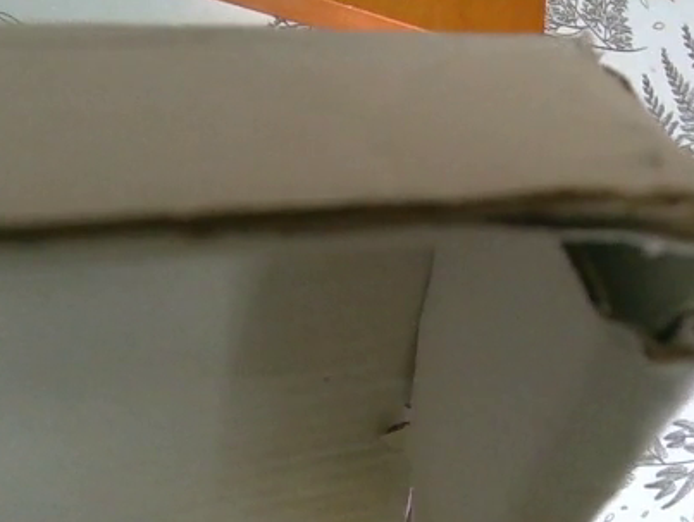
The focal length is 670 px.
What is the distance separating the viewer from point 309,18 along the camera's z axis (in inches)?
8.50

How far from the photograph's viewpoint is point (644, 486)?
10.16 inches

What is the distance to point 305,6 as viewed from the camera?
210mm

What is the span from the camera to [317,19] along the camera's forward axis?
0.216 meters

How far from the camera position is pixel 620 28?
0.905 feet

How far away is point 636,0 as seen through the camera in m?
0.281
